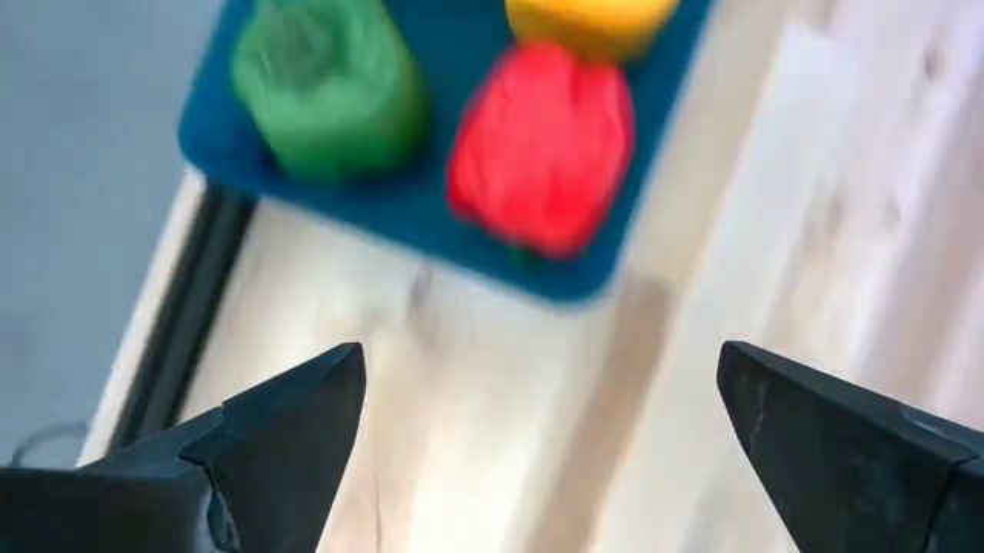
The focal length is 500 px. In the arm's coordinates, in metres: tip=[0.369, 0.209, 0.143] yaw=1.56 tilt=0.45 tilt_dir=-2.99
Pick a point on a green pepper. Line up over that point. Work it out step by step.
Green pepper: pixel (326, 83)
Where the gripper would land: (541, 347)
Error right in the picture ~ -0.077 m
Error up in the picture ~ 0.099 m
Picture right, in the arm's axes = (cos(yaw), sin(yaw)) = (cos(1.56), sin(1.56)) = (0.011, 1.000)
Picture up, in the arm's axes = (-sin(yaw), cos(yaw)) = (-1.000, 0.011)
Move = error right * picture right + error up * picture up = -0.077 * (0.011, 1.000) + 0.099 * (-1.000, 0.011) = (-0.100, -0.076) m
Goal = tip + move = (0.369, 0.209) + (-0.100, -0.076) = (0.269, 0.133) m
Length of the move = sqrt((-0.100)**2 + (-0.076)**2) = 0.126 m
Lined up before the move (within 0.02 m)? 0.126 >= 0.02, so no
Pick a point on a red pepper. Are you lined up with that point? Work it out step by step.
Red pepper: pixel (541, 142)
Where the gripper would land: (541, 347)
Error right in the picture ~ 0.001 m
Error up in the picture ~ 0.078 m
Picture right, in the arm's axes = (cos(yaw), sin(yaw)) = (cos(1.56), sin(1.56)) = (0.011, 1.000)
Picture up, in the arm's axes = (-sin(yaw), cos(yaw)) = (-1.000, 0.011)
Move = error right * picture right + error up * picture up = 0.001 * (0.011, 1.000) + 0.078 * (-1.000, 0.011) = (-0.078, 0.002) m
Goal = tip + move = (0.369, 0.209) + (-0.078, 0.002) = (0.291, 0.211) m
Length of the move = sqrt((-0.078)**2 + 0.002**2) = 0.078 m
Lined up (within 0.02 m)? 0.078 >= 0.02, so no
